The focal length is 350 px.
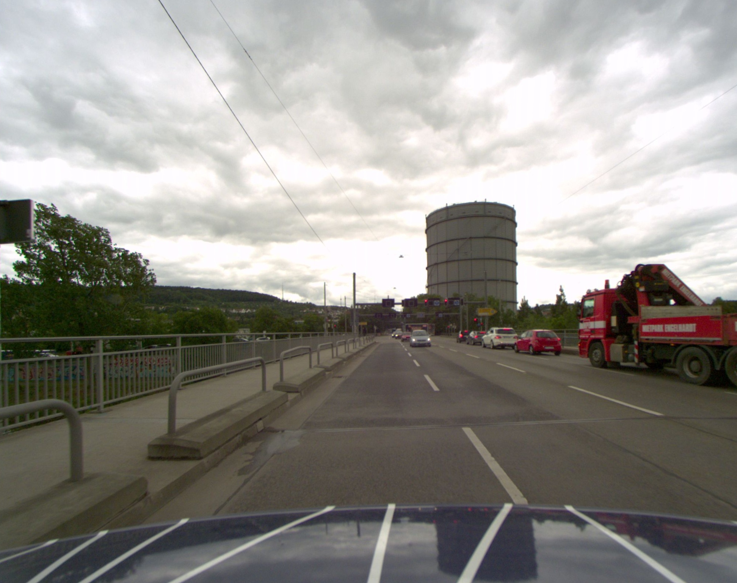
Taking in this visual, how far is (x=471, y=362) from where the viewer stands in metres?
14.8

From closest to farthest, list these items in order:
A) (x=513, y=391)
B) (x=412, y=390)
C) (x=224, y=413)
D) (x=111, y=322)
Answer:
1. (x=224, y=413)
2. (x=513, y=391)
3. (x=412, y=390)
4. (x=111, y=322)

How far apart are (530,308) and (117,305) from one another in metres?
62.9

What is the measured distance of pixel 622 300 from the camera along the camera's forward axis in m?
11.3

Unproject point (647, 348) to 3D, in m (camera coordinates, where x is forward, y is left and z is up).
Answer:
(10.02, -8.73, -1.75)

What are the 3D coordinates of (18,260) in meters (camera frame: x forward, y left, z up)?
(51.29, 47.39, 3.79)

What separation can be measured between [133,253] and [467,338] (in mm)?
50968

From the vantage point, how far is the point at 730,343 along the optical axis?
7230mm

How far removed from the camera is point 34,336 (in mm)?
53854

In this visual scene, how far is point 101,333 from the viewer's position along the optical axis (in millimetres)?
53080

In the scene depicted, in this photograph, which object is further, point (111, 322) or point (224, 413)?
point (111, 322)

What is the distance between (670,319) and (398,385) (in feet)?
28.4

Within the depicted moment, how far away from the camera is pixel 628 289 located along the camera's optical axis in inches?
438

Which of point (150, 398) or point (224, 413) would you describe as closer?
point (224, 413)

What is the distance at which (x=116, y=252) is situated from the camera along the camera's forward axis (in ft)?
178

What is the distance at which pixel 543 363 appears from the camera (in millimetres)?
14245

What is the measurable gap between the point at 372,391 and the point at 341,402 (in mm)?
1474

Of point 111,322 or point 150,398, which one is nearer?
point 150,398

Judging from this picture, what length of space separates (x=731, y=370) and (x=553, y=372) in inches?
178

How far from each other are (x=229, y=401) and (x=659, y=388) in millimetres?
10453

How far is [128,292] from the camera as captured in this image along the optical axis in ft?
188

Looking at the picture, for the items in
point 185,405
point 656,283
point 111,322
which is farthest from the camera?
point 111,322

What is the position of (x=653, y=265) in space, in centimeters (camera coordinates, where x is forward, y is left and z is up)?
(1059, -915, 84)
